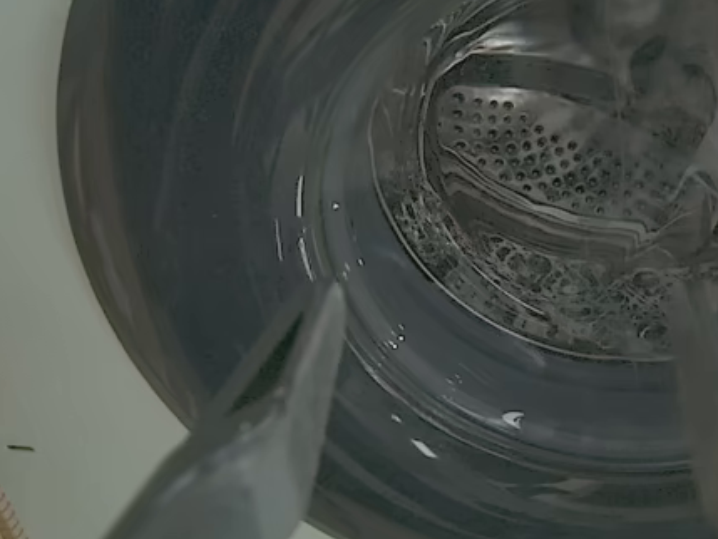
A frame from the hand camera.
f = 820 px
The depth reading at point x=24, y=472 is 61.7cm.
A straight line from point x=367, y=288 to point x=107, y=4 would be 18.4cm long.
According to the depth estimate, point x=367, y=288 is 44.9cm from the camera.
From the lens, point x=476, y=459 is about 47.8cm away.
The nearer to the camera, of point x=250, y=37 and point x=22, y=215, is point x=250, y=37.
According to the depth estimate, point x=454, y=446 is 47.8cm from the camera.
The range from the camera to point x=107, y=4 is 36.8cm.
